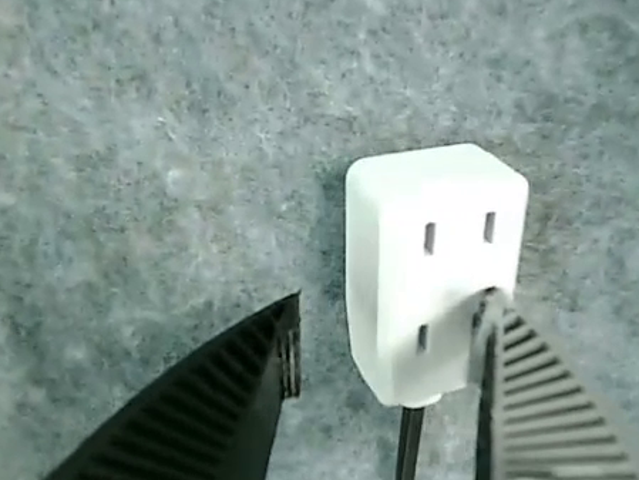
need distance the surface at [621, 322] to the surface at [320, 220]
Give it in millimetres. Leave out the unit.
71
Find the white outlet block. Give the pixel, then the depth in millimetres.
[430, 265], 112 millimetres
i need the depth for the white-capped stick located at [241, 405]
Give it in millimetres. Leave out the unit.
white-capped stick not found
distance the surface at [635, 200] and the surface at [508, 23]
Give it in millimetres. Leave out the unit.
46
